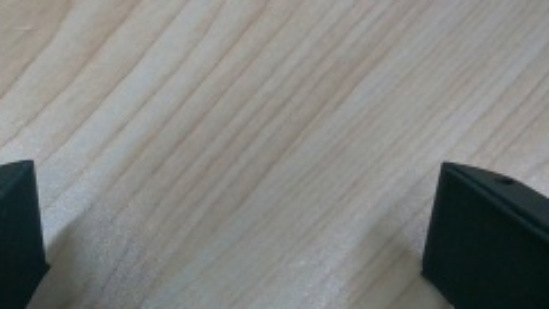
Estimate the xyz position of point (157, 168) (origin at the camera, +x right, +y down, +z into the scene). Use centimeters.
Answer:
(-2.7, 0.3, 10.9)

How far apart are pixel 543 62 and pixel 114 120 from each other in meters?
0.11

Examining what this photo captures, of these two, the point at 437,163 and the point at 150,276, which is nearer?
the point at 150,276

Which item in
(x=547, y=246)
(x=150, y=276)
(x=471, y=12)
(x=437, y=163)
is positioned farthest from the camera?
(x=471, y=12)

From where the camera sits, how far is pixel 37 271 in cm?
9.0

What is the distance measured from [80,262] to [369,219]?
63mm

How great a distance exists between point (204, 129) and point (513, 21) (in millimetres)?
91

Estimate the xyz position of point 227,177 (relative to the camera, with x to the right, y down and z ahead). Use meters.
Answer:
(-0.011, 0.005, 0.111)

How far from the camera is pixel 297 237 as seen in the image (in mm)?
106

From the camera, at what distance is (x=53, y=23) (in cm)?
12.6

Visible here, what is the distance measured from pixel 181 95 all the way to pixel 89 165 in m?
0.03

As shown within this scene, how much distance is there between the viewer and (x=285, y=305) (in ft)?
0.32

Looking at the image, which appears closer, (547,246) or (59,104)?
(547,246)

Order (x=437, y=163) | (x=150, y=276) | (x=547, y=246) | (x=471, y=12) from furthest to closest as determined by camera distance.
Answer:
(x=471, y=12) → (x=437, y=163) → (x=150, y=276) → (x=547, y=246)

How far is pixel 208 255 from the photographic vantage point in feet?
0.33

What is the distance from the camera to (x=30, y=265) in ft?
0.27

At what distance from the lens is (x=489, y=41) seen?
141 millimetres

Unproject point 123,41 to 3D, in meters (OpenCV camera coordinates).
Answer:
(-0.040, -0.030, 0.125)

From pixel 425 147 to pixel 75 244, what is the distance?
0.08m

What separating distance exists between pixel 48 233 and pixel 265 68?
66 mm

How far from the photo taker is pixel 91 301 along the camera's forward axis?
0.305 feet

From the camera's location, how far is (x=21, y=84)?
11.5 cm

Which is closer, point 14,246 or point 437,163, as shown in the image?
point 14,246
